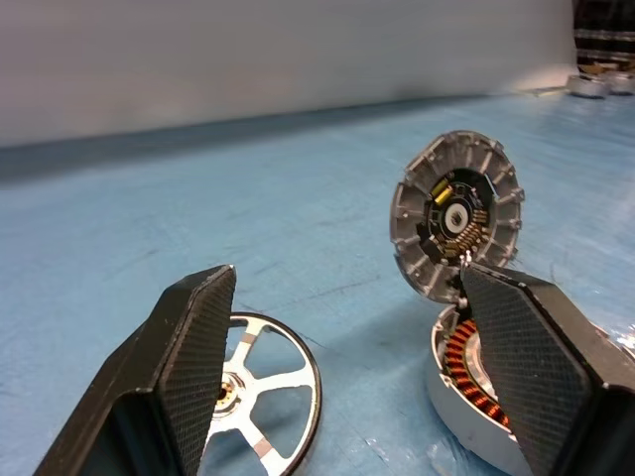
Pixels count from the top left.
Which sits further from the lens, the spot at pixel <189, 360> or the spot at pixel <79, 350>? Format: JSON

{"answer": "spot at pixel <79, 350>"}

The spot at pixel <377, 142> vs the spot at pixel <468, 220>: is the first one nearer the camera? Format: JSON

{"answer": false}

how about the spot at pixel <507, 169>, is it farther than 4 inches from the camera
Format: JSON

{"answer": true}

